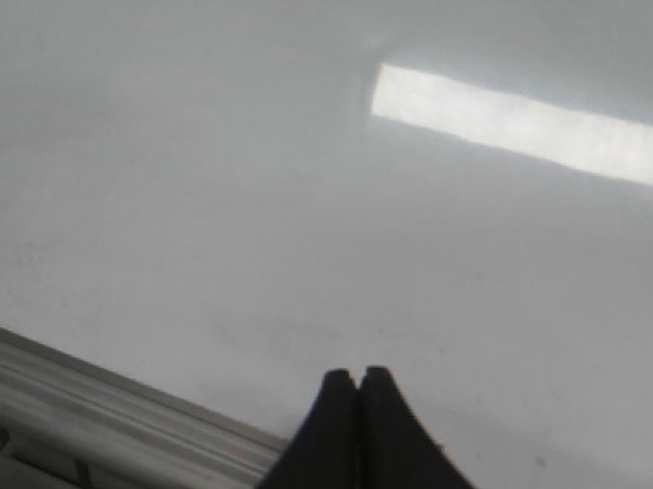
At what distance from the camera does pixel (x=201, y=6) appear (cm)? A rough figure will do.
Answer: I'd say 19 centimeters.
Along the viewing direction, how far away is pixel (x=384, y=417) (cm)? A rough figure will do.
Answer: Maybe 9 centimeters.
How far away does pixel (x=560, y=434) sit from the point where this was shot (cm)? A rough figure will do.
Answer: Close to 16 centimeters.
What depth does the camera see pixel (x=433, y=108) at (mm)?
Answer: Depth: 178 millimeters.
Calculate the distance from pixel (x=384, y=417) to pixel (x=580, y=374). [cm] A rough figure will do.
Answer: It comes to 9 centimeters.
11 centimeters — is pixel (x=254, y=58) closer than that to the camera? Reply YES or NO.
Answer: NO
